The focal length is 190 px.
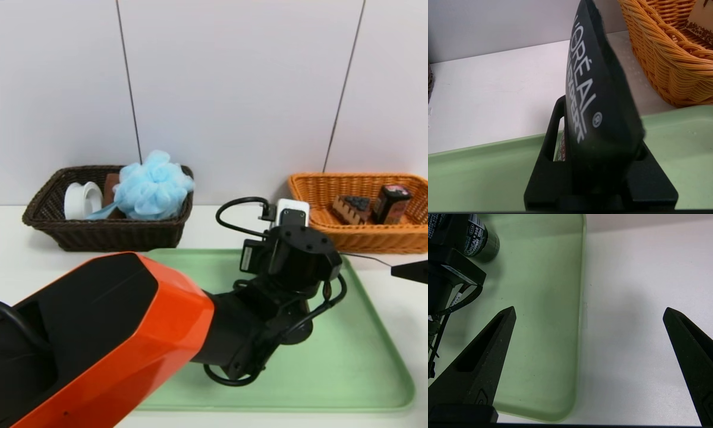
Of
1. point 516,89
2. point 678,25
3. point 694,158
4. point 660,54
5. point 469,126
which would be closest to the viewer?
point 660,54

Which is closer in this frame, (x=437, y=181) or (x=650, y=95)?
(x=437, y=181)

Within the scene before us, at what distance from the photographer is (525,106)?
214 millimetres

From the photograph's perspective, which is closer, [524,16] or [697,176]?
[697,176]

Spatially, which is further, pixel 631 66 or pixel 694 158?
pixel 631 66

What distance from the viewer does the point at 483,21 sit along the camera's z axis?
0.25 meters

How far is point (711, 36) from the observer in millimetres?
224

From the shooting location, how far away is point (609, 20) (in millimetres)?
275

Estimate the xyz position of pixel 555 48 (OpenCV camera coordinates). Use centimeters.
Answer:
(-2.2, -8.6, 27.8)

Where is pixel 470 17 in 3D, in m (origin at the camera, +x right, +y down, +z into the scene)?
(-0.128, -0.115, 0.242)

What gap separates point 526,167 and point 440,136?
10.4cm

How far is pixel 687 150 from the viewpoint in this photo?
16.4 cm

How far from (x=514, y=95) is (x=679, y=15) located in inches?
9.54

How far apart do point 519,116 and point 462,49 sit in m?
0.15

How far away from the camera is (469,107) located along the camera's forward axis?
8.72 inches

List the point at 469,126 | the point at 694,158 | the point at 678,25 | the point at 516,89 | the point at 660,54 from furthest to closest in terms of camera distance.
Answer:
1. the point at 678,25
2. the point at 516,89
3. the point at 469,126
4. the point at 694,158
5. the point at 660,54

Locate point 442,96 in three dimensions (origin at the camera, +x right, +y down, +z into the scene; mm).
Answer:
(-159, -13, 236)

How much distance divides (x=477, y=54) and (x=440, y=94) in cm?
7.9

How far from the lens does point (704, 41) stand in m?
0.24

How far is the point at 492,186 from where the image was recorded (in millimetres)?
162

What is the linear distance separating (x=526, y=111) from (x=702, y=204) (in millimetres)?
173

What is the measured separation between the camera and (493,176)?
167 millimetres

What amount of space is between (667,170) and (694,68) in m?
0.09
